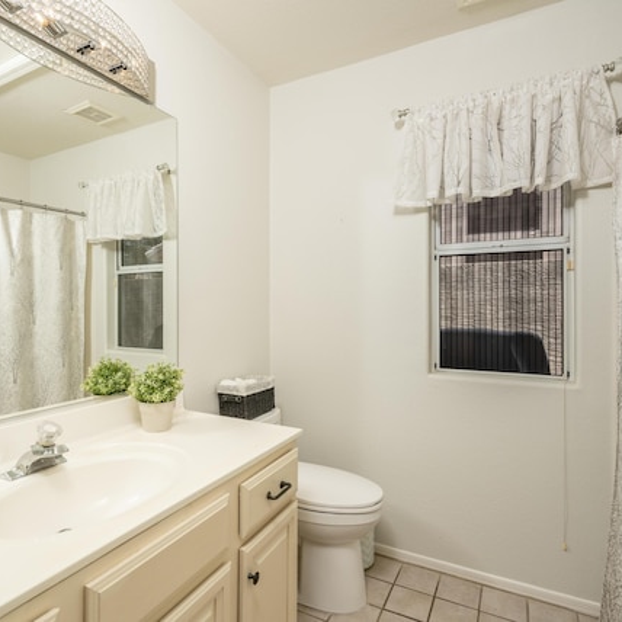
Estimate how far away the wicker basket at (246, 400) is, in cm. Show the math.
Opposite edges: (217, 396), (275, 396)
True size ≈ 26.3 cm
Size in pixels = 275 - 217 = 58 px
Focal length ≈ 400 px
Depth = focal length * true size / size in pixels = 400 * 26.3 / 58 = 181.4 cm
